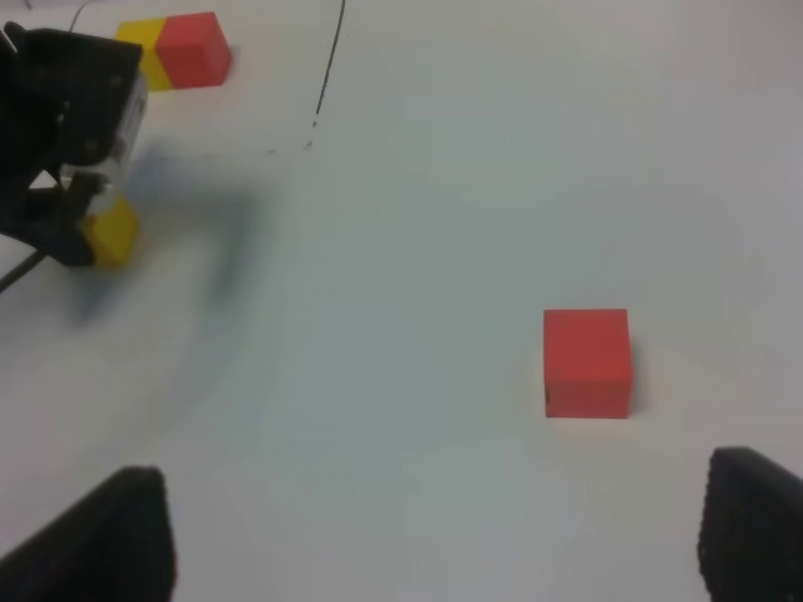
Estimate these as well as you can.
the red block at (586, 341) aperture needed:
3.8 cm
